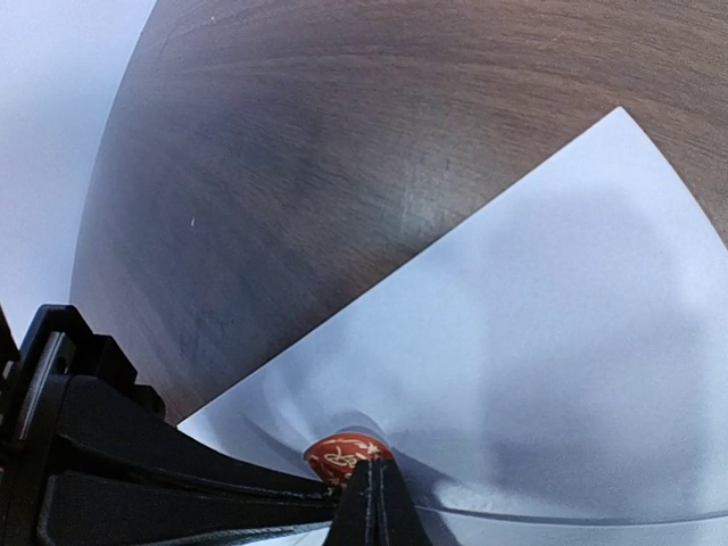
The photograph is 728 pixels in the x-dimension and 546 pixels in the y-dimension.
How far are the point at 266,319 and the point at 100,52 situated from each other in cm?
49.1

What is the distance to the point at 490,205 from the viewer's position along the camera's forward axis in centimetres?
8.5

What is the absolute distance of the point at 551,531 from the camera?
67 millimetres

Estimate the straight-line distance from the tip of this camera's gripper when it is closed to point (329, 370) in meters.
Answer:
0.034

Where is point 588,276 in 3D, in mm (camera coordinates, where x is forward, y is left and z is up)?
(71, -45, -1)

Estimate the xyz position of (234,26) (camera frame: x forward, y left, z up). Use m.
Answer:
(0.182, 0.077, 0.140)

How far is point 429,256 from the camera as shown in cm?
9.4

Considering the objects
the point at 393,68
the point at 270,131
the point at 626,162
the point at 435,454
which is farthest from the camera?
the point at 270,131

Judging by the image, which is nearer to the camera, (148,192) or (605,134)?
(605,134)

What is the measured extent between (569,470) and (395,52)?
0.123 metres

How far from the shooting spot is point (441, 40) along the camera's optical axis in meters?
0.098

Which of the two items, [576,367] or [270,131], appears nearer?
[576,367]

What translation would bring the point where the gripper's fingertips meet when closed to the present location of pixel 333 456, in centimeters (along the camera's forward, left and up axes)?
(0.7, 1.2, 0.3)

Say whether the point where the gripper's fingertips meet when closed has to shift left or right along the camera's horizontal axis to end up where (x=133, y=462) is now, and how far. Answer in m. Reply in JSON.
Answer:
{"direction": "left", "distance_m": 0.059}

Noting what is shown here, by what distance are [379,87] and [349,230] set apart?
4.6 centimetres

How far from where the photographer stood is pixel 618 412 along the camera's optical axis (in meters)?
0.063

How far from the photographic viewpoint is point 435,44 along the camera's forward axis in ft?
0.325

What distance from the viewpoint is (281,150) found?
137mm

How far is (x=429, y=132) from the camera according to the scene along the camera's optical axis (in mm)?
98

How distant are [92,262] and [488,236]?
40.0cm

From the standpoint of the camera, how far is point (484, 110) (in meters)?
0.088

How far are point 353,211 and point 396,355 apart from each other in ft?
0.142

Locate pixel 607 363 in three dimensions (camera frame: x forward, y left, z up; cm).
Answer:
(6.6, -4.8, -1.9)

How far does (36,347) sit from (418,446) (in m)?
0.115

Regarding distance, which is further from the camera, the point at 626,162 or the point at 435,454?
the point at 435,454

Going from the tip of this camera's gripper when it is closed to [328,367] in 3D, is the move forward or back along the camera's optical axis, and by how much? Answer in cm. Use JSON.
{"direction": "forward", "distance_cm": 2.0}

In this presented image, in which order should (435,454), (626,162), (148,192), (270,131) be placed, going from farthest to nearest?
(148,192) → (270,131) → (435,454) → (626,162)
